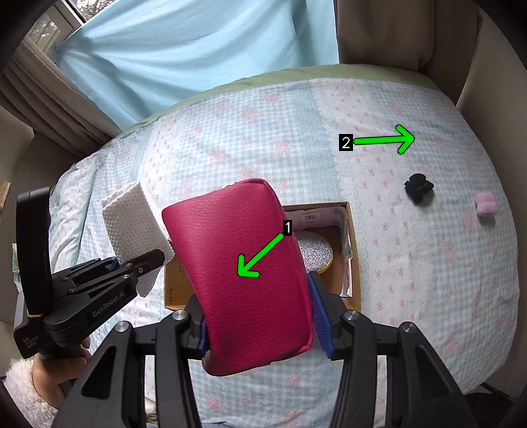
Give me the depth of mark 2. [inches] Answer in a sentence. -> Relative to the camera, mark 2 sits at a depth of 14.7 inches.
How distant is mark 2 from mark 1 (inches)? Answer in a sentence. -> In the real scene, mark 1 and mark 2 are separated by 21.0 inches, point to point.
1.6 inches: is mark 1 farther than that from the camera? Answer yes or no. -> yes
